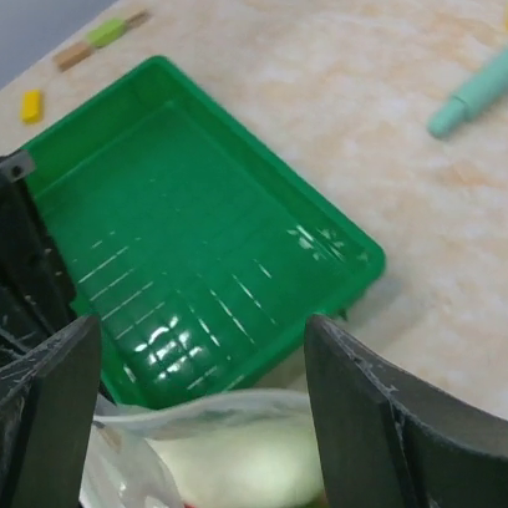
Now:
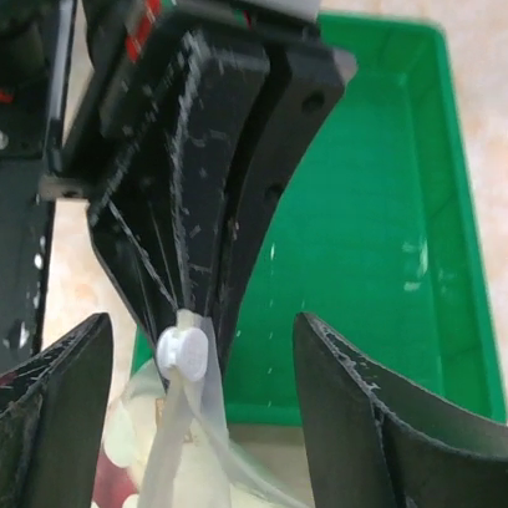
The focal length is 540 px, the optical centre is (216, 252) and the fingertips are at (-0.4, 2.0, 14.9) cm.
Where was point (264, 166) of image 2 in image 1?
[14, 253]
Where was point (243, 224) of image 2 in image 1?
[32, 292]
